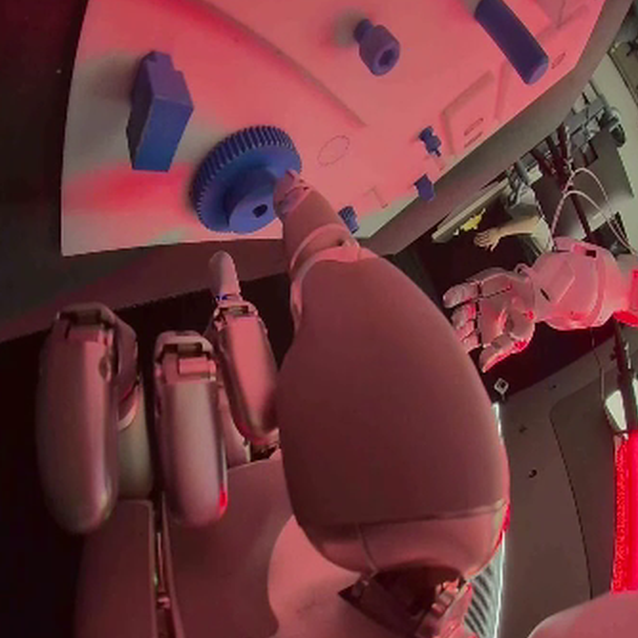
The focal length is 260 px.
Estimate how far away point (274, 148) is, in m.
0.111
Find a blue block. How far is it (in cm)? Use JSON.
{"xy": [157, 107], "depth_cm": 5.3}
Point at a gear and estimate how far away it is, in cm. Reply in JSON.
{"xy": [243, 180], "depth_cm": 11.5}
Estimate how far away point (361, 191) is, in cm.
23.2
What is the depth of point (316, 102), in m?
0.112
